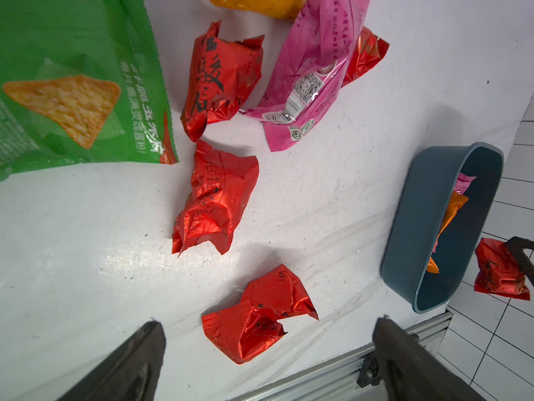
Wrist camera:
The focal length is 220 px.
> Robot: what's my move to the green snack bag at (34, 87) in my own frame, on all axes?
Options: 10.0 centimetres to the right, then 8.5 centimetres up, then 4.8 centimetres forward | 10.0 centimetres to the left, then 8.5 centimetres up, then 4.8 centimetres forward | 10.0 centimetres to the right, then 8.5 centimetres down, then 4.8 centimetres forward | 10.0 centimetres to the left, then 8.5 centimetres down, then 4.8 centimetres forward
10.0 centimetres to the left, then 8.5 centimetres up, then 4.8 centimetres forward
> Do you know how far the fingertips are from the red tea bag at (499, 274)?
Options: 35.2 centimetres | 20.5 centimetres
35.2 centimetres
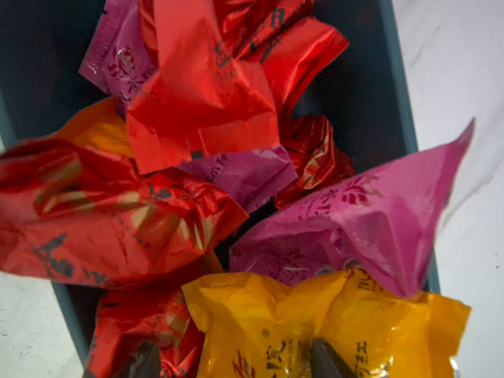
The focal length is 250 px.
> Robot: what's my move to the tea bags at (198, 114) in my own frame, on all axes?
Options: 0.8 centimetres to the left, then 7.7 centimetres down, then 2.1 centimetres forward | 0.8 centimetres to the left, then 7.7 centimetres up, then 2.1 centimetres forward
0.8 centimetres to the left, then 7.7 centimetres up, then 2.1 centimetres forward
